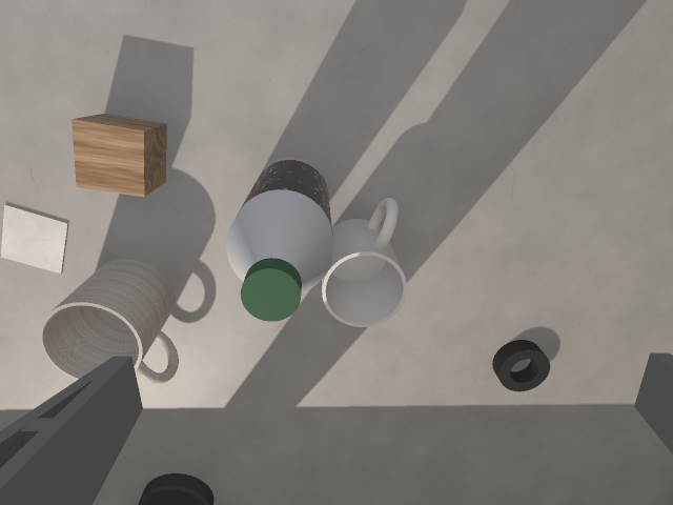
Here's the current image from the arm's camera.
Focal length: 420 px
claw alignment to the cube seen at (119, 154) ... left: 7.1 inches, then up: 0.6 inches
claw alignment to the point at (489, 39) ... right: 4.5 inches, then up: 3.9 inches
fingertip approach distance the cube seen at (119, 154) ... 9.9 inches
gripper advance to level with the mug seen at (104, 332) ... 11.2 inches
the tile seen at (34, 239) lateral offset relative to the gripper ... left: 11.8 inches
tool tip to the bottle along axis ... 5.7 inches
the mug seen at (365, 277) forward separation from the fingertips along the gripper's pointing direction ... 12.4 inches
